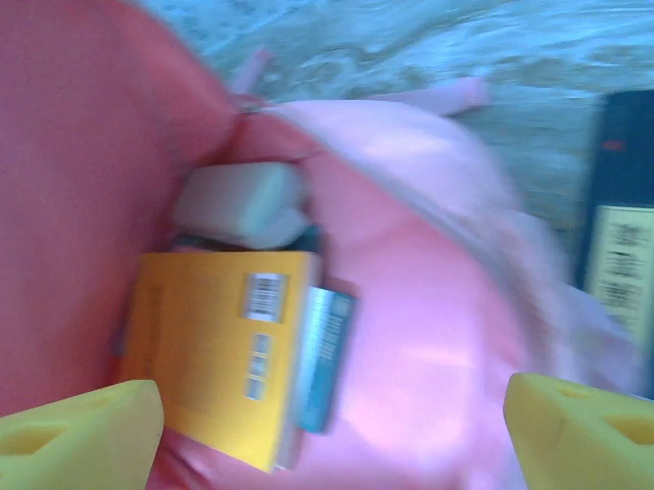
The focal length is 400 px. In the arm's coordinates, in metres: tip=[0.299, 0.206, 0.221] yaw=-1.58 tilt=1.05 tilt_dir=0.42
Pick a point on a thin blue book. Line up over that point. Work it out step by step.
Thin blue book: at (325, 352)
Spot straight below the gripper: (531, 422)
Error right in the picture ~ -0.088 m
Error up in the picture ~ 0.041 m
Picture right, in the arm's axes = (cos(yaw), sin(yaw)) = (cos(-1.58), sin(-1.58)) = (-0.009, -1.000)
Picture up, in the arm's axes = (-sin(yaw), cos(yaw)) = (1.000, -0.009)
Move = error right * picture right + error up * picture up = -0.088 * (-0.009, -1.000) + 0.041 * (1.000, -0.009) = (0.042, 0.088) m
New position = tip + move = (0.299, 0.206) + (0.042, 0.088) = (0.341, 0.294) m
Length of the move = sqrt(0.042**2 + 0.088**2) = 0.098 m
Lined up already (within 0.02 m)? 0.098 >= 0.02, so no
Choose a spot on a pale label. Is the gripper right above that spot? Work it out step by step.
Pale label: at (621, 245)
Spot straight below the gripper: (531, 422)
Error right in the picture ~ 0.074 m
Error up in the picture ~ 0.093 m
Picture right, in the arm's axes = (cos(yaw), sin(yaw)) = (cos(-1.58), sin(-1.58)) = (-0.009, -1.000)
Picture up, in the arm's axes = (-sin(yaw), cos(yaw)) = (1.000, -0.009)
Move = error right * picture right + error up * picture up = 0.074 * (-0.009, -1.000) + 0.093 * (1.000, -0.009) = (0.092, -0.075) m
New position = tip + move = (0.299, 0.206) + (0.092, -0.075) = (0.391, 0.131) m
Length of the move = sqrt(0.092**2 + (-0.075)**2) = 0.119 m
Lined up (within 0.02 m)? 0.119 >= 0.02, so no
